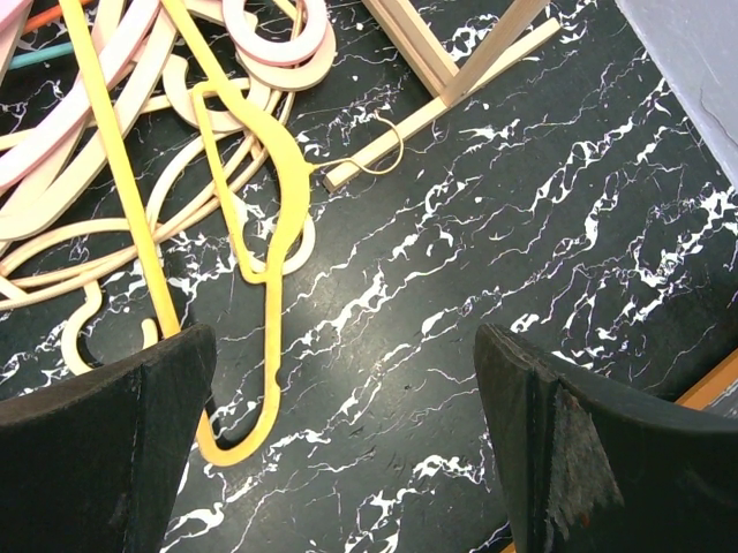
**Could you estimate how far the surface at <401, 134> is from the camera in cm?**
~38.3 cm

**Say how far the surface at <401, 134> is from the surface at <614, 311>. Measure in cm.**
~27.0 cm

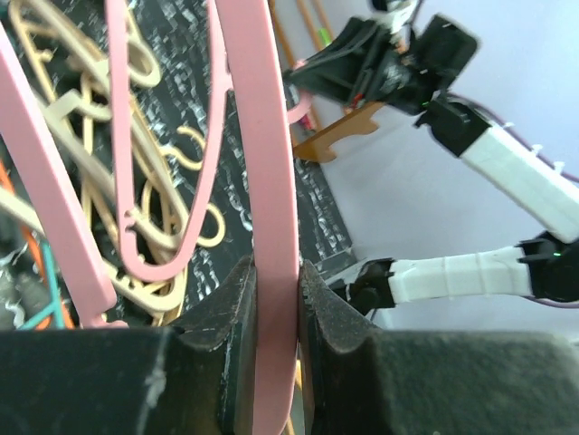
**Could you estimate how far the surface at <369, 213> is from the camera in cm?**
~91.4 cm

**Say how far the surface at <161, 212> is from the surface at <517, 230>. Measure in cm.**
~72.6 cm

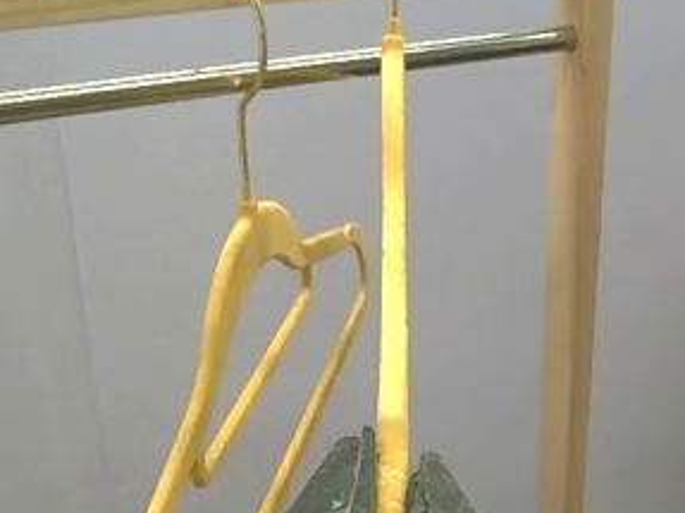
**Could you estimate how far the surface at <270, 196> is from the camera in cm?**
~64.7 cm

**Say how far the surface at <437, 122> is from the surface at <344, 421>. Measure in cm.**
~23.6 cm

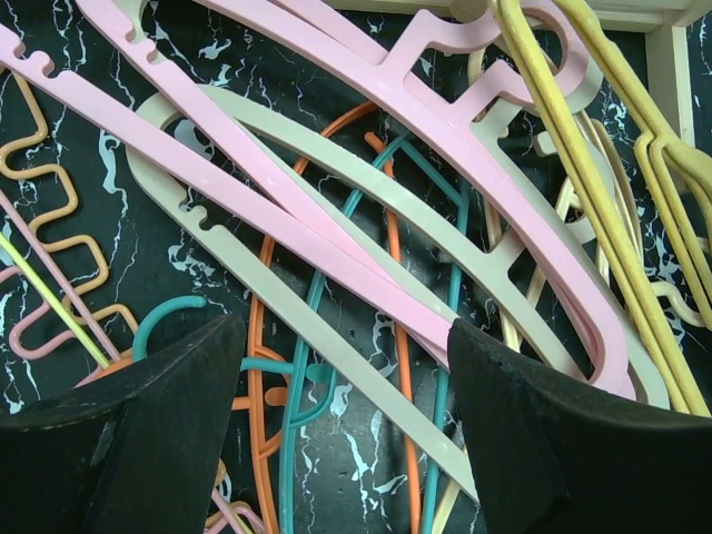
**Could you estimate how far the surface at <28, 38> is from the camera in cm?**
~27.2 cm

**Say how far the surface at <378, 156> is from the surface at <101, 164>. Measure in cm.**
~17.6 cm

